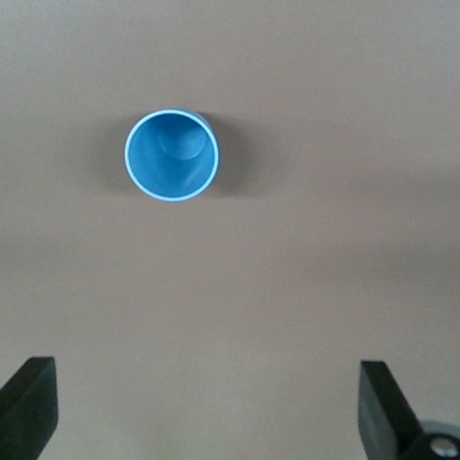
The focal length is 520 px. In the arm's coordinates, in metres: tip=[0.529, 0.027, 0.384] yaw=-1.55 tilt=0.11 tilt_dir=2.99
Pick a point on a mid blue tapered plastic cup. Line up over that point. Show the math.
Mid blue tapered plastic cup: pixel (170, 146)
Where the gripper would land: (239, 160)
Gap right in the picture ≈ -0.072 m
Gap up in the picture ≈ 0.016 m
Picture right, in the arm's axes = (cos(yaw), sin(yaw)) = (cos(-1.55), sin(-1.55)) = (0.021, -1.000)
Picture up, in the arm's axes = (-sin(yaw), cos(yaw)) = (1.000, 0.021)
Move = gap right * picture right + gap up * picture up = -0.072 * (0.021, -1.000) + 0.016 * (1.000, 0.021) = (0.014, 0.072) m
Goal = tip + move = (0.529, 0.027) + (0.014, 0.072) = (0.543, 0.099) m
Length of the move = sqrt(0.014^2 + 0.072^2) = 0.073 m
Lined up before moving (within 0.02 m)? 0.073 >= 0.02, so no
